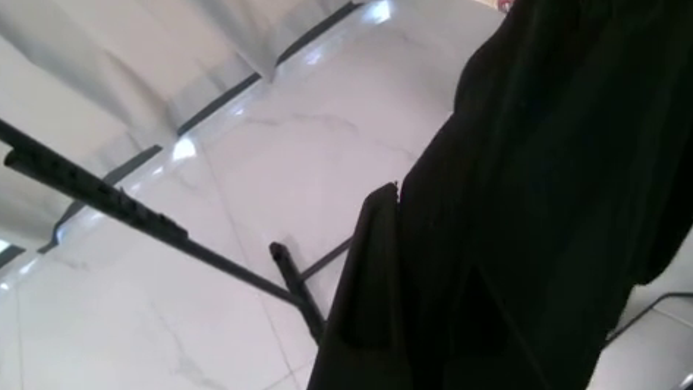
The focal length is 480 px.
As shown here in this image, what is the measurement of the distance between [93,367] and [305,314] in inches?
26.77

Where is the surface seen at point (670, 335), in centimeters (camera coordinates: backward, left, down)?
(-63.4, -45.5, 19.6)

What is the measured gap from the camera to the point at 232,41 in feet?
4.68

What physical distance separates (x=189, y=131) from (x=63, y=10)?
0.49 meters

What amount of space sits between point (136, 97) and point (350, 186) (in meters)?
0.73

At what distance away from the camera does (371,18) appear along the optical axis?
1518 mm

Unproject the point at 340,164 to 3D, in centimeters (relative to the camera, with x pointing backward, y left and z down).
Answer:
(-131.6, 1.1, -8.1)

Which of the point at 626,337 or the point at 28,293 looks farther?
the point at 28,293

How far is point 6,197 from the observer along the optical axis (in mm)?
1491

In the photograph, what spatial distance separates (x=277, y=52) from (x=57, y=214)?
0.92 m

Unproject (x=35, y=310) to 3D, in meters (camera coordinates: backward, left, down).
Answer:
(-1.506, 0.980, 0.365)

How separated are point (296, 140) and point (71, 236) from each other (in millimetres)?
849

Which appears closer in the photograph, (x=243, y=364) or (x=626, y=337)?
(x=626, y=337)

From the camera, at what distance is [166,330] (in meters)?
1.29

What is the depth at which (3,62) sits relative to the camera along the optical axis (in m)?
1.23

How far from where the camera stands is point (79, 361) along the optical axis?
53.18 inches

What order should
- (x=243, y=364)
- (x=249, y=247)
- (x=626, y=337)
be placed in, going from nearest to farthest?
1. (x=626, y=337)
2. (x=243, y=364)
3. (x=249, y=247)

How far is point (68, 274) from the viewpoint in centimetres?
152.2

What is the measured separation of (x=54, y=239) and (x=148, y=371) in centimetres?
65.9

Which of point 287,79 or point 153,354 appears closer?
point 153,354

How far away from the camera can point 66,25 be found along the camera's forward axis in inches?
49.50

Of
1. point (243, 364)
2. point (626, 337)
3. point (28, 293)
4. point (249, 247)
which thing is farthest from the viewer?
point (28, 293)

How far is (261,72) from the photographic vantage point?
151.4 centimetres
